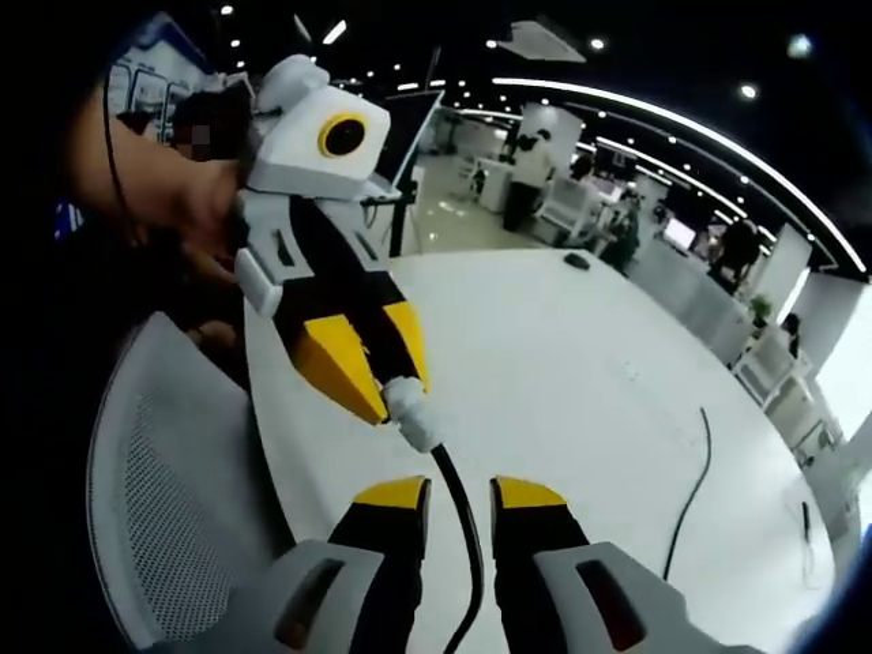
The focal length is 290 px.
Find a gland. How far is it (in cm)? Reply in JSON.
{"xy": [412, 416], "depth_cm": 11.0}
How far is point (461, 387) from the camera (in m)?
0.39
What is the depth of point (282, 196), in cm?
11.9
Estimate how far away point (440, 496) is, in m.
0.26
